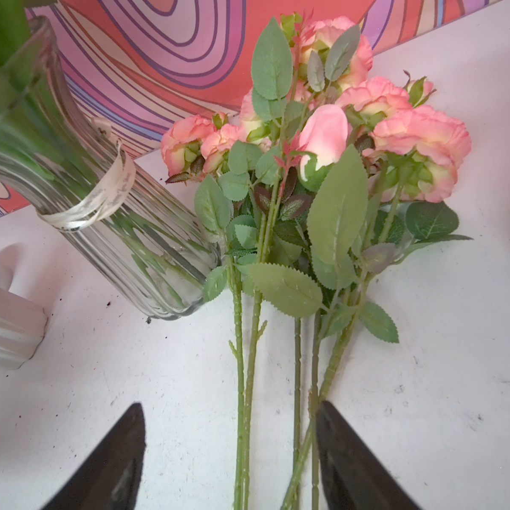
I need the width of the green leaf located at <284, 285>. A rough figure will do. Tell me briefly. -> Just about 1 inch.
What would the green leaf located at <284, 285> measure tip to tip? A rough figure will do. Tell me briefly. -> 2 inches or so.
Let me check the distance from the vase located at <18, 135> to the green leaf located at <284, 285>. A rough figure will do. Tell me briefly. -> Estimated: 7 inches.
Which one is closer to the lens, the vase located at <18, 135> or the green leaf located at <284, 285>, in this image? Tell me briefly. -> The vase is in front.
